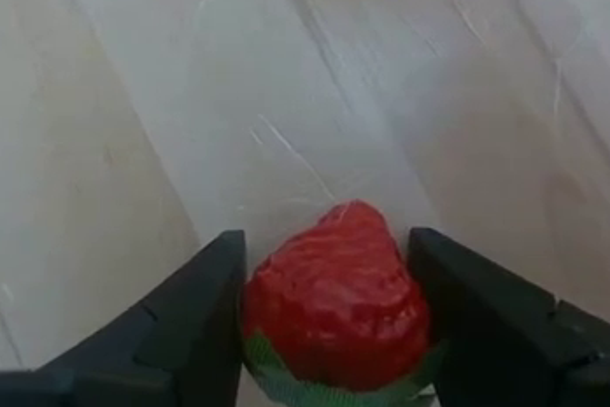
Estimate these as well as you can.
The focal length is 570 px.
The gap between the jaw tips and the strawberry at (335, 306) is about 2.6 centimeters.
